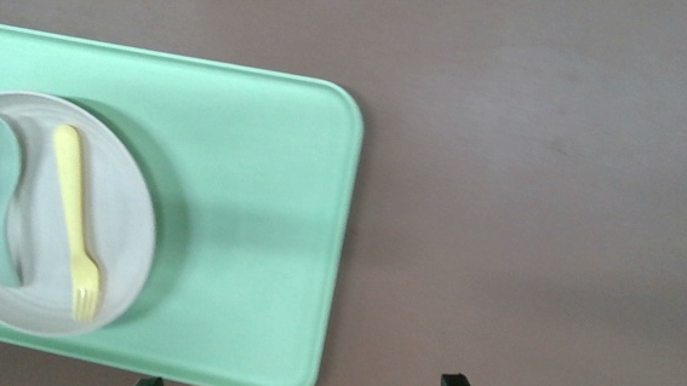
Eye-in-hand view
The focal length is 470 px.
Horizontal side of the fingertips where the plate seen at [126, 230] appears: left
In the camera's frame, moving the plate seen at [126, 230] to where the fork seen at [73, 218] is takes 0.042 m to the left, 0.010 m up and 0.003 m back.
